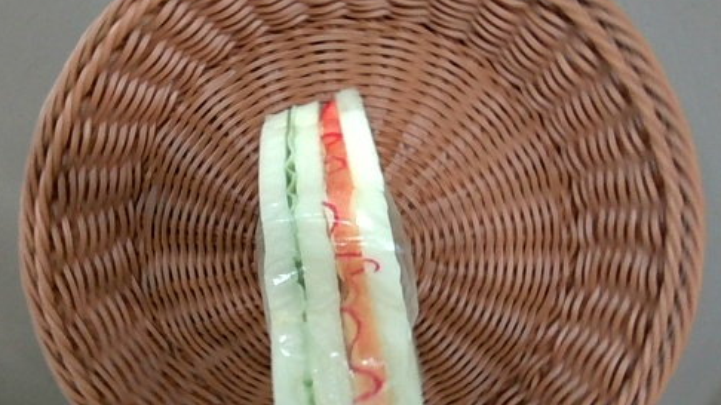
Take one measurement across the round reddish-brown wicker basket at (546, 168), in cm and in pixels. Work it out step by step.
Actual size ≈ 29.1 cm
Edges: (51, 368), (665, 79)
Size in pixels = √((665 - 51)² + (368 - 79)²) = 679 px
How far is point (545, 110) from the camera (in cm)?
26.8
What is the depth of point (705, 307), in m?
0.30
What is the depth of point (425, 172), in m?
0.28
